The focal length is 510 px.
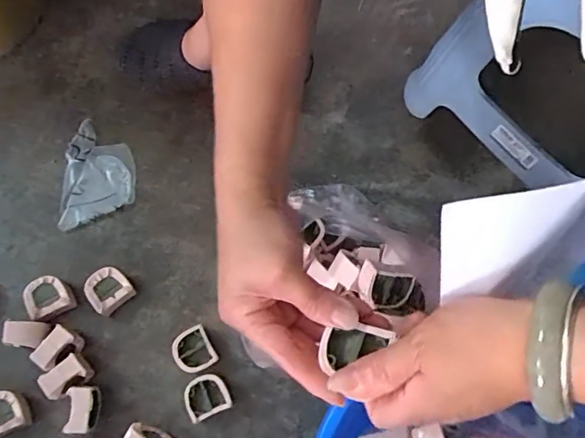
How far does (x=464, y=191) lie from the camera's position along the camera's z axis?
63.5 centimetres

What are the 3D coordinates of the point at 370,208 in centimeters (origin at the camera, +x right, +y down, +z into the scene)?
(9.3, -1.3, 61.4)

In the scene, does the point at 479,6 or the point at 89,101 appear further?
the point at 89,101

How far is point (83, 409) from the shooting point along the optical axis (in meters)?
0.510

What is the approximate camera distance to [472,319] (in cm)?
25.9

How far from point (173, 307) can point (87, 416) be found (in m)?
0.144

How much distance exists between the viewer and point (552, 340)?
0.782ft

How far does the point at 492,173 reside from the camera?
63.3 centimetres

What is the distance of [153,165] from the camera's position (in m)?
0.638

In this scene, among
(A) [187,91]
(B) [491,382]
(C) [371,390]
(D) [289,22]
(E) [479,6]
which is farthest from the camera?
(A) [187,91]

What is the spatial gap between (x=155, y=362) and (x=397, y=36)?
1.764ft

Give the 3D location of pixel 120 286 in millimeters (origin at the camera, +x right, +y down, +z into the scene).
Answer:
(-199, 78, 573)

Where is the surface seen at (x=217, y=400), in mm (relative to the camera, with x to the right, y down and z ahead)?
(-81, 196, 541)

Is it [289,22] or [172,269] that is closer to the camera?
[289,22]

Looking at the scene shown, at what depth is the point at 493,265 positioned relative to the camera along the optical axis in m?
0.277

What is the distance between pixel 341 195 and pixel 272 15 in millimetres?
302

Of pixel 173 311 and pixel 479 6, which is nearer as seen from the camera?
pixel 479 6

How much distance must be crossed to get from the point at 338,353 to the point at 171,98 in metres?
0.446

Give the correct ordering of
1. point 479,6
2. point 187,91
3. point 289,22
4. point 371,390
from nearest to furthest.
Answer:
point 371,390 → point 289,22 → point 479,6 → point 187,91

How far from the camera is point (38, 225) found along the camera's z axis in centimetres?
61.1

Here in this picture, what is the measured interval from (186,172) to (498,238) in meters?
0.444

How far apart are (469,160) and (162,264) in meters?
0.399

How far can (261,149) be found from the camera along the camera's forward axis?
333mm
